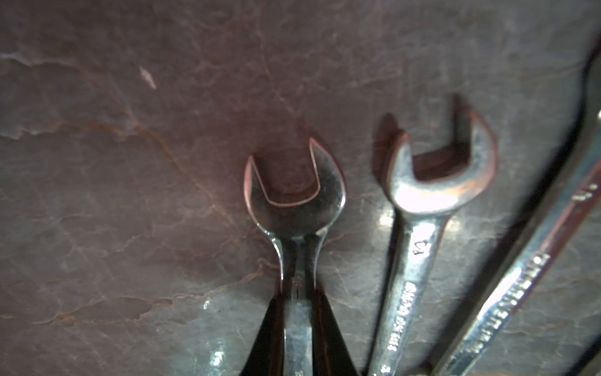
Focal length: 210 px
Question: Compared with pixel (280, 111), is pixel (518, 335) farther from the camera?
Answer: yes

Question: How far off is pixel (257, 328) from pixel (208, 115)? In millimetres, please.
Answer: approx. 98 mm

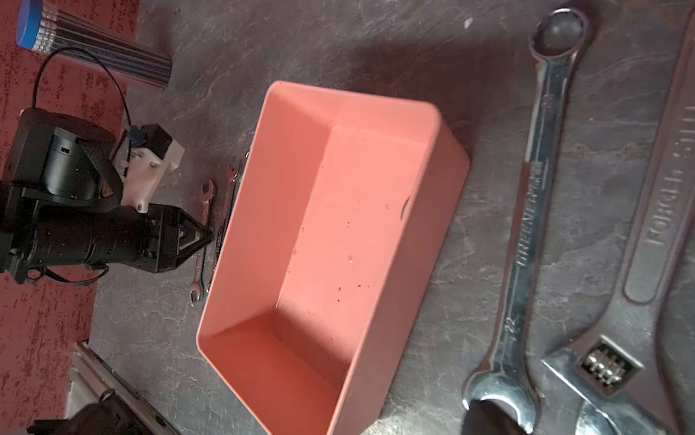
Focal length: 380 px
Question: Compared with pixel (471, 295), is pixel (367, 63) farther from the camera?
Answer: yes

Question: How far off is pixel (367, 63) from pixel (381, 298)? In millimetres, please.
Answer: approx. 218 mm

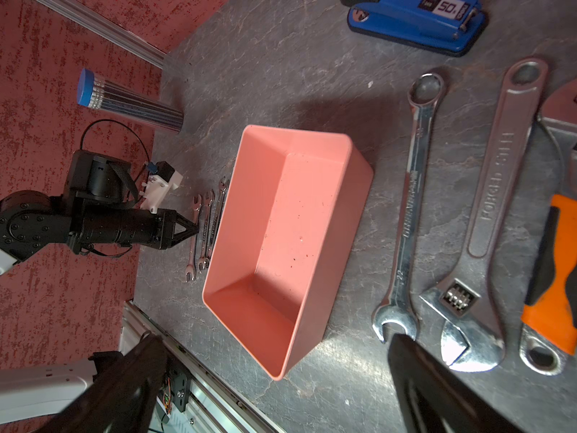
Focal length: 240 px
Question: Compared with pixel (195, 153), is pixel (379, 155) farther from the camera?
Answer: no

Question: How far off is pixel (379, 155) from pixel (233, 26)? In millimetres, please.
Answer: approx. 431 mm

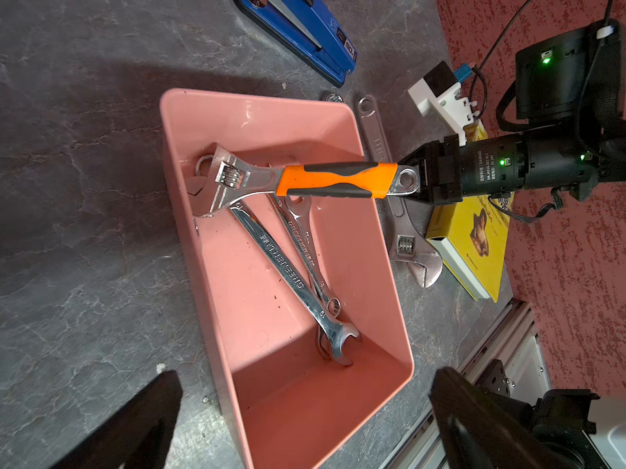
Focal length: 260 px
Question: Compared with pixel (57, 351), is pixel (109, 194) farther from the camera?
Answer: yes

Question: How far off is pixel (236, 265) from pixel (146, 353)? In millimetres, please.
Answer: approx. 90 mm

